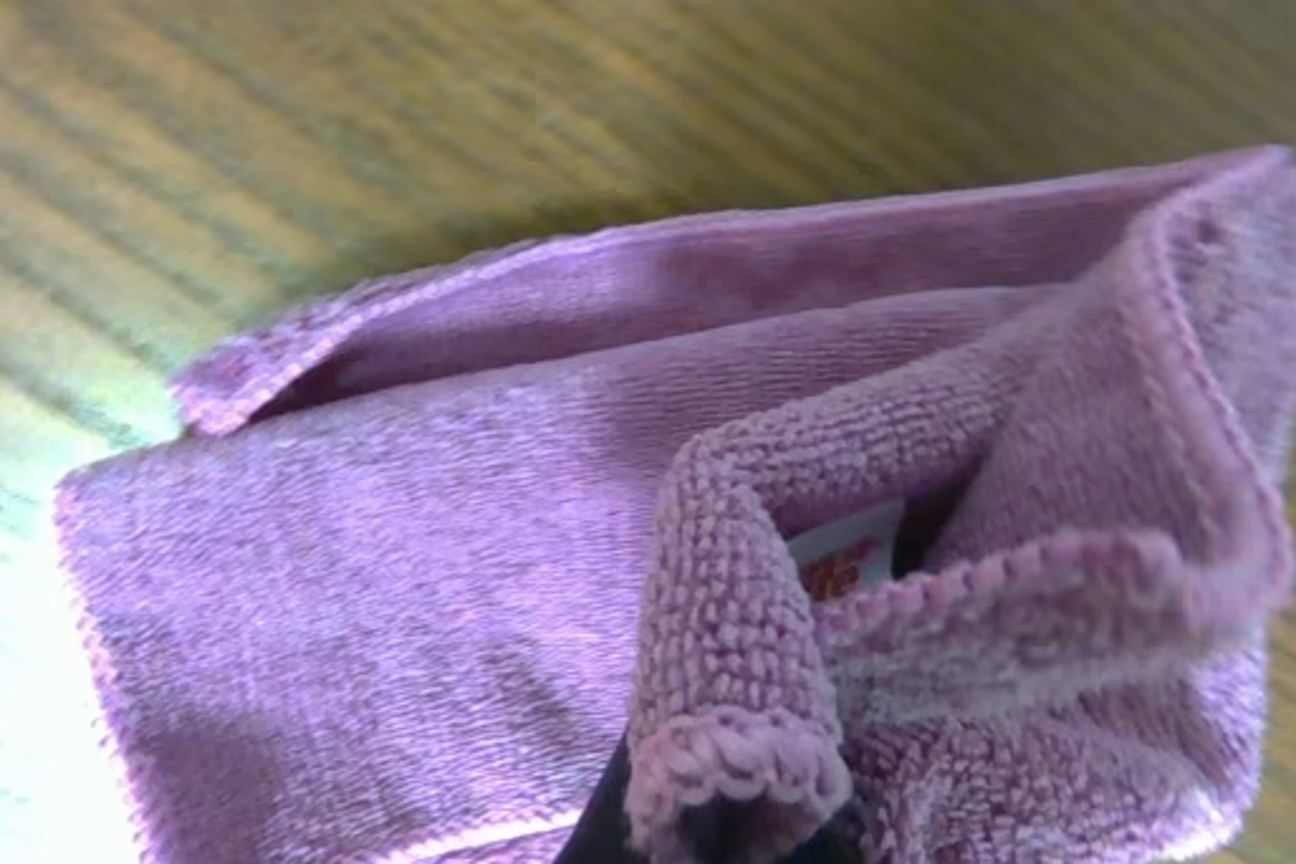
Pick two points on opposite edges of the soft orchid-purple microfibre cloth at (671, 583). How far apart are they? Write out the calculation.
Real span ≈ 16.4 cm
Edges: (92, 653), (1281, 510)
Span in pixels = √((1281 - 92)² + (653 - 510)²) = 1198 px
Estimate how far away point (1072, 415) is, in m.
0.099
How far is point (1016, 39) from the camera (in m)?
0.144
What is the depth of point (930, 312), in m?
0.133
